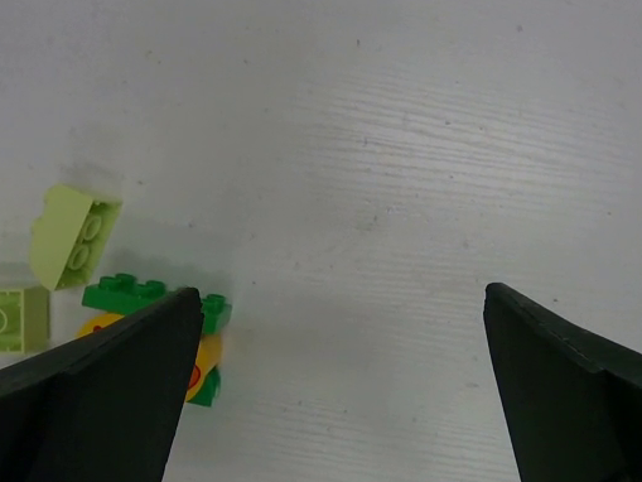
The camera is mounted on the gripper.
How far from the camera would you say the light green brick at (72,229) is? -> Around 9.0 in.
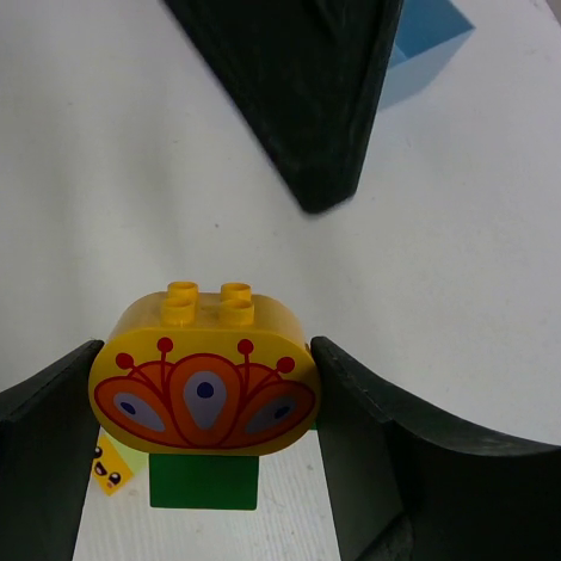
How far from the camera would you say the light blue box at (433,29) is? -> Around 17.5 in.
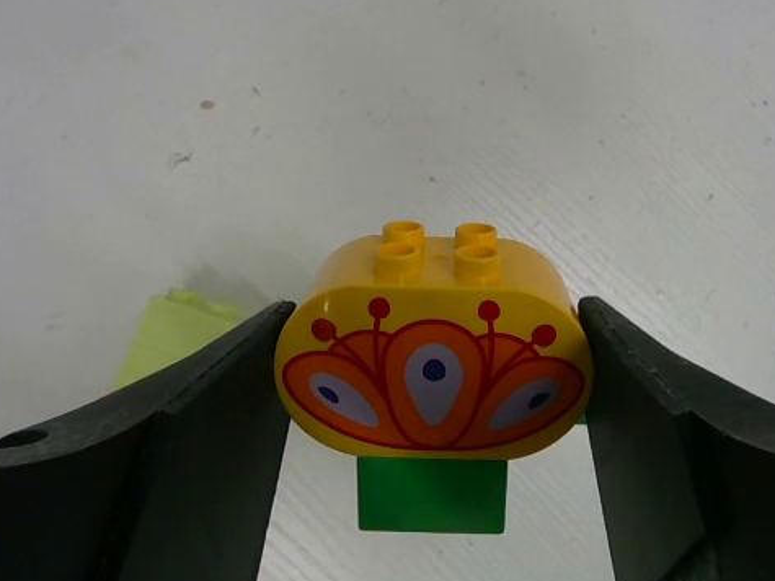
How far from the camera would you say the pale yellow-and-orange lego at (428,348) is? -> Around 4.8 in.
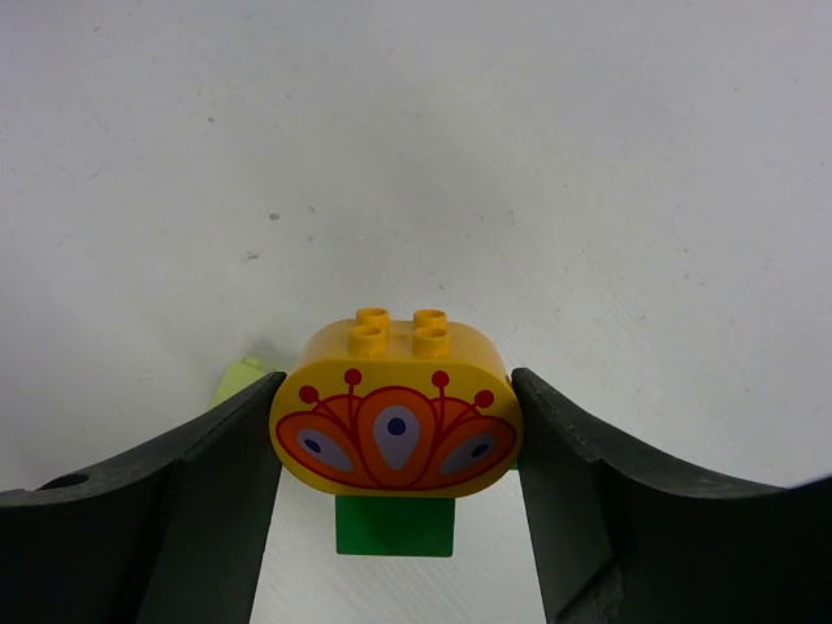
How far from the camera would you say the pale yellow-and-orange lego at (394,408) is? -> Around 4.9 in.
